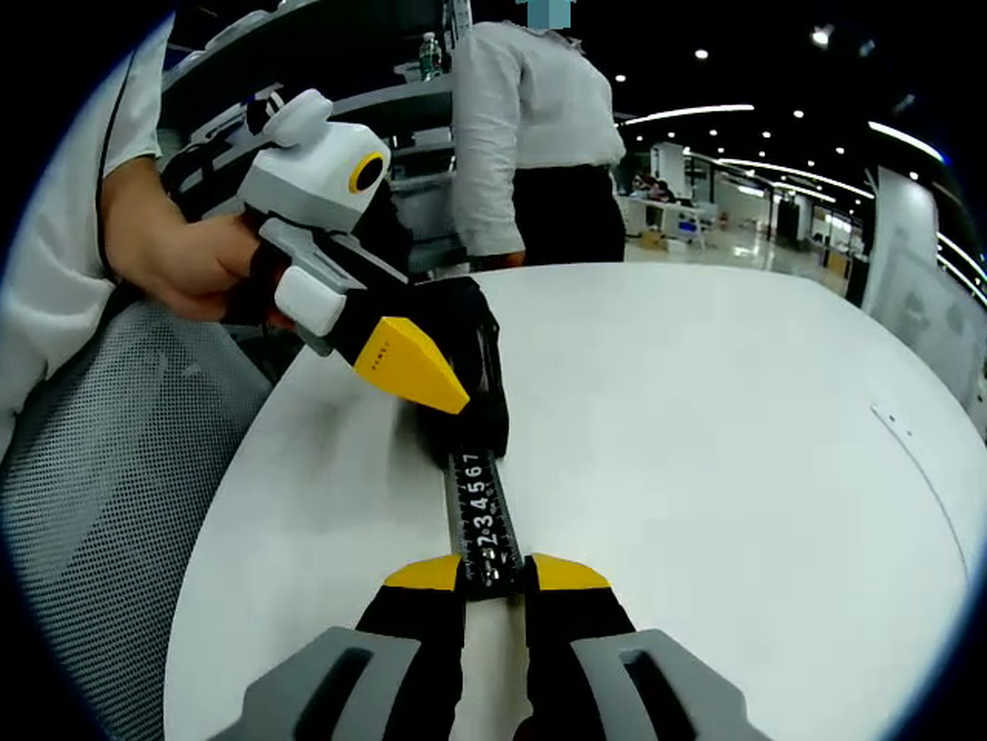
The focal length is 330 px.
gripper aperture needed for the black tape measure? I need it in cm. A rough figure will do. Spell it out. -> two centimetres
How far does the camera sit from the black tape measure? I need it in cm. A rough figure will do. Spell it out. -> fourteen centimetres
